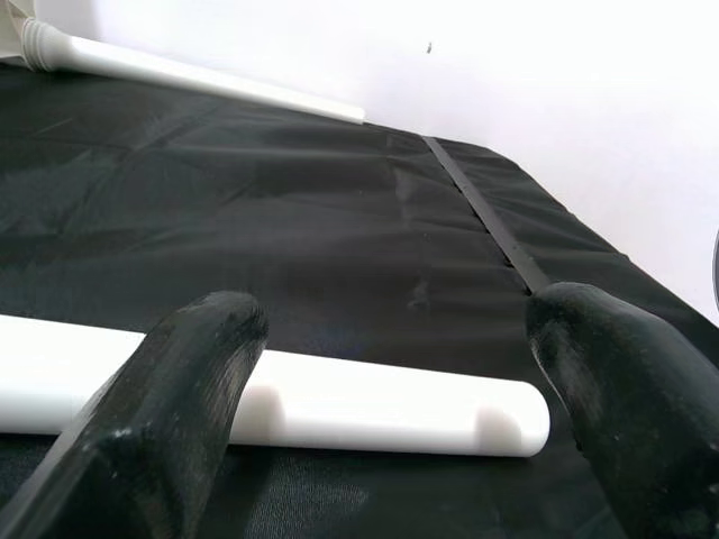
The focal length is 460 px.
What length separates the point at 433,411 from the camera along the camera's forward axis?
0.440 ft

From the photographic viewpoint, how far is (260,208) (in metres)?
0.273

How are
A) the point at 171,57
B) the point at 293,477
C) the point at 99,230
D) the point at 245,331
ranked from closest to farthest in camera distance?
the point at 245,331, the point at 293,477, the point at 99,230, the point at 171,57

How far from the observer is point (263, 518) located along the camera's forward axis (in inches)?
4.49

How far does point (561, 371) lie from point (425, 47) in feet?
1.791

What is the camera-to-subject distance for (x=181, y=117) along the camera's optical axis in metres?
0.426

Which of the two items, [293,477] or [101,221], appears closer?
[293,477]

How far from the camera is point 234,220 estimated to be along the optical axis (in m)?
0.250

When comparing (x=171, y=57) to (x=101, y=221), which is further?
(x=171, y=57)

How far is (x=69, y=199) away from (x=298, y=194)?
131 millimetres

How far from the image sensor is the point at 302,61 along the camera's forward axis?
552 millimetres

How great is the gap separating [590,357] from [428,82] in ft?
1.795

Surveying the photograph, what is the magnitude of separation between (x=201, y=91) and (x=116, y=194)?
0.316 m

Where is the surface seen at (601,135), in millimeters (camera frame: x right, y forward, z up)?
(324, 605, 168)

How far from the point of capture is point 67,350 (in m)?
0.118

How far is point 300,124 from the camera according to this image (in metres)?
0.488

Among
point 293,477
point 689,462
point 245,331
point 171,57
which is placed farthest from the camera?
point 171,57

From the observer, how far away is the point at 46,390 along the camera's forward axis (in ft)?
0.366

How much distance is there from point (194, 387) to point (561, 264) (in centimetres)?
26.4

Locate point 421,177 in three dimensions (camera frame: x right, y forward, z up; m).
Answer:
(0.058, 0.415, 0.076)

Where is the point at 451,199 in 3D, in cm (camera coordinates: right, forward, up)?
(7.5, 37.2, 5.1)

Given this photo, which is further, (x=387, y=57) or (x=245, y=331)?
(x=387, y=57)

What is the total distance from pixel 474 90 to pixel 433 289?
43.2 centimetres
